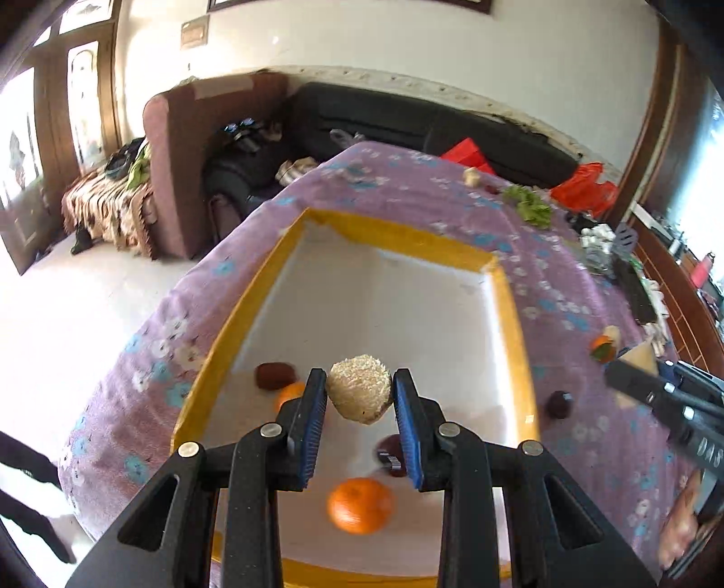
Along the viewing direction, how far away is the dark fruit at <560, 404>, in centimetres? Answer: approx. 20 centimetres
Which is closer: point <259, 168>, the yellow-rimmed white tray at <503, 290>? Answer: the yellow-rimmed white tray at <503, 290>
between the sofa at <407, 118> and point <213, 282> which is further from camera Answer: the sofa at <407, 118>
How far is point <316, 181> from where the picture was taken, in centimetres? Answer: approx. 42 centimetres
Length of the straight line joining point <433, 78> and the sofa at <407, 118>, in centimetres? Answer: approx. 38 centimetres
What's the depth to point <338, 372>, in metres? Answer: approx. 0.12 metres
